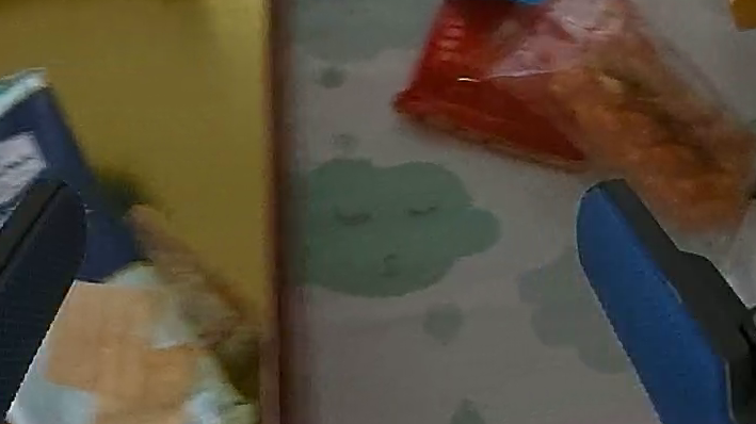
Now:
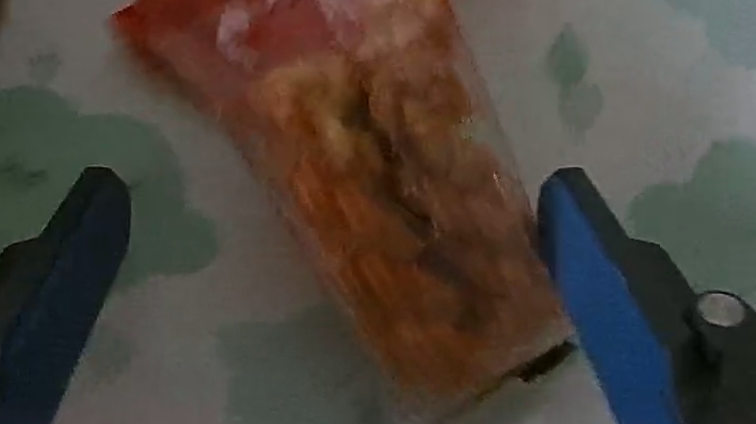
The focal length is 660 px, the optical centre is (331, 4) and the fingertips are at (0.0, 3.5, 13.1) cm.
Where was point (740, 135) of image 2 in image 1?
out of view
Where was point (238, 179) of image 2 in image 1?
[505, 176]
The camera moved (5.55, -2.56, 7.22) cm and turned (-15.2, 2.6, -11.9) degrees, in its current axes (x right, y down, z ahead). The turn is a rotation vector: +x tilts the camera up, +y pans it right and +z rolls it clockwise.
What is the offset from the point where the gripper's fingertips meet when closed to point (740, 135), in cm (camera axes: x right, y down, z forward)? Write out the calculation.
Match in image 1: out of view, so can't triangulate
Estimated depth ≈ 13.7 cm
Right of the camera ≈ 10.0 cm
Down from the camera ≈ 3.2 cm
Offset = (right, down, depth) − fingertips = (10.0, 3.2, 13.7) − (0.0, 3.5, 13.1) = (10.0, -0.3, 0.6) cm
If I closed now, would that point be between the fingertips? no
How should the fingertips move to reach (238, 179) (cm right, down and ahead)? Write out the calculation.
Match in image 1: (505, 176)
Lens distortion: small
With the camera's turn undone = (505, 176) rotated by (15.2, -2.6, 11.9) degrees = (448, 25)
Shift in x = 448 − 238 = 210 px
Pixels from centre = 448 − 331 = 117 px
Depth = (focal length × move right − pixels from centre × move ahead) ÷ shift = (660 × 5.55 − 117 × 7.22) ÷ 210 = (3663 − 844.74) ÷ 210 = 2818.26 ÷ 210 = 13.4 cm
Right of the camera = (x − centre x) × depth ÷ focal length = (238 − 331) × 13.4 ÷ 660 = -1.9 cm
Down from the camera = (y − centre y) × depth ÷ focal length = (179 − 4) × 13.4 ÷ 660 = 3.6 cm
Offset = (right, down, depth) − fingertips = (-1.9, 3.6, 13.4) − (0.0, 3.5, 13.1) = (-1.9, 0.1, 0.3) cm
If I closed now, would that point be between the fingertips? yes
